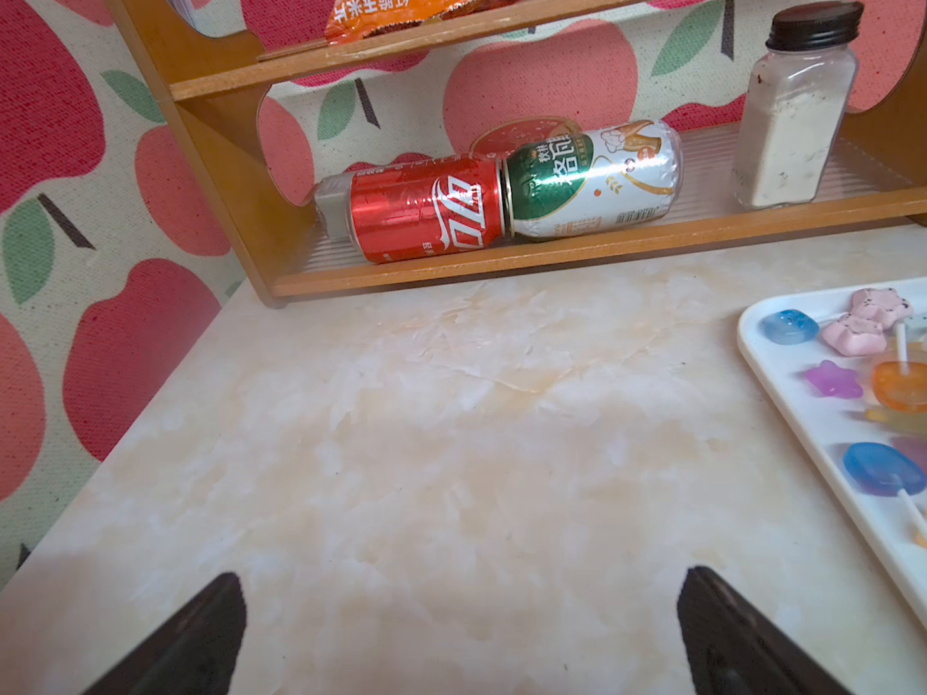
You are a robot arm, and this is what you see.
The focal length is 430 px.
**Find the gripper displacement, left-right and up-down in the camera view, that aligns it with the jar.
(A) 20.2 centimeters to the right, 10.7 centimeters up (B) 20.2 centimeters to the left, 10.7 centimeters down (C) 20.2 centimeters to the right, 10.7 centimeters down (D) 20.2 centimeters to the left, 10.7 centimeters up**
(A) 20.2 centimeters to the right, 10.7 centimeters up

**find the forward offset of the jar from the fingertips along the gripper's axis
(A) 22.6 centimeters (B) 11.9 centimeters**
(A) 22.6 centimeters

